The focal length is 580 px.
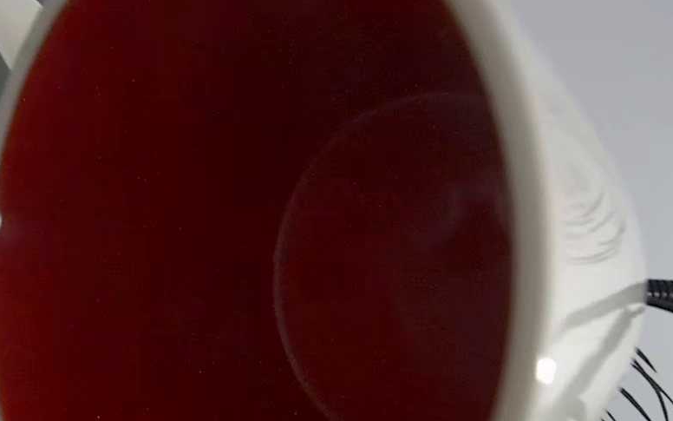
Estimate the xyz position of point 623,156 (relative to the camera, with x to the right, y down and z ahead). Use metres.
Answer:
(0.301, -0.050, 0.655)

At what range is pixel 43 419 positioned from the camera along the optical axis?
77 mm

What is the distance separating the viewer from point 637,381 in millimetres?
628

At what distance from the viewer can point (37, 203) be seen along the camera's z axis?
3.24 inches

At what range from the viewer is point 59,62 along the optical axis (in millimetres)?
79

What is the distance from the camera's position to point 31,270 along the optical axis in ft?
0.268

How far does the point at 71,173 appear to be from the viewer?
86 millimetres

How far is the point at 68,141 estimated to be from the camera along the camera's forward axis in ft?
0.276

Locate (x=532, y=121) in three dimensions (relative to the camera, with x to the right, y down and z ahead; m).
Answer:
(0.015, -0.006, 0.047)

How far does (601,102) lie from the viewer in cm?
66.6

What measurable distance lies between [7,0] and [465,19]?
348 millimetres

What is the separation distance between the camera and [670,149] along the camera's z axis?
645mm

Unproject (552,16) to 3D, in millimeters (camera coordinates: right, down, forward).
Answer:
(235, -197, 688)
